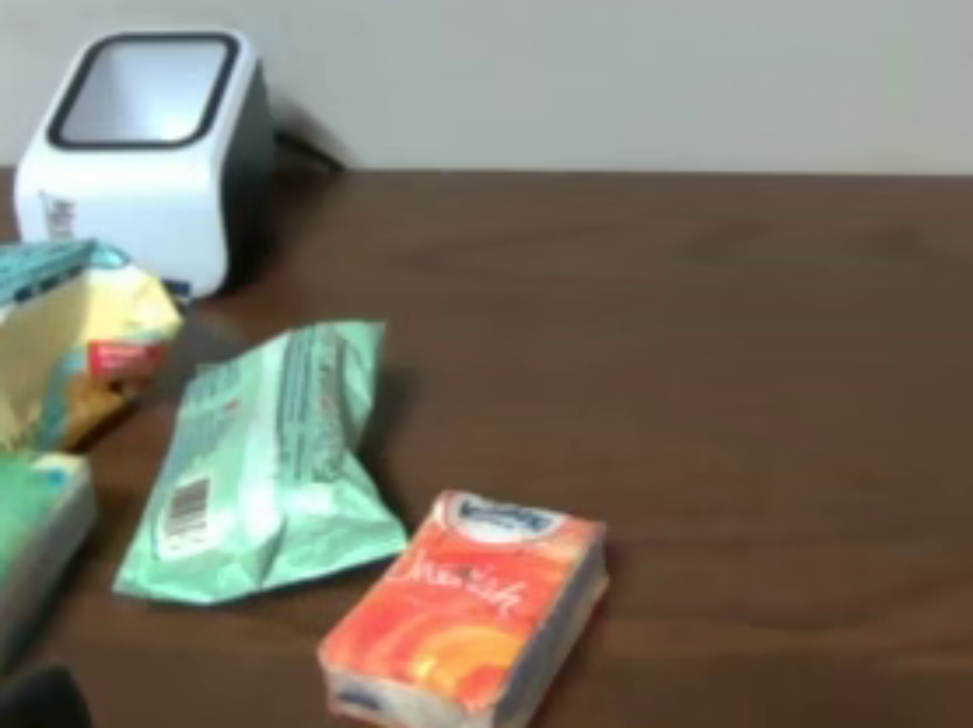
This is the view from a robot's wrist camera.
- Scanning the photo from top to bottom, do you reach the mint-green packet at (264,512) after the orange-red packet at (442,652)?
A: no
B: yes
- A
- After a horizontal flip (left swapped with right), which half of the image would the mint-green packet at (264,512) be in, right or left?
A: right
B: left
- A
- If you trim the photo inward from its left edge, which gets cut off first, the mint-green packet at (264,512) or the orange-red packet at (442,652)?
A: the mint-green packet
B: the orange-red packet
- A
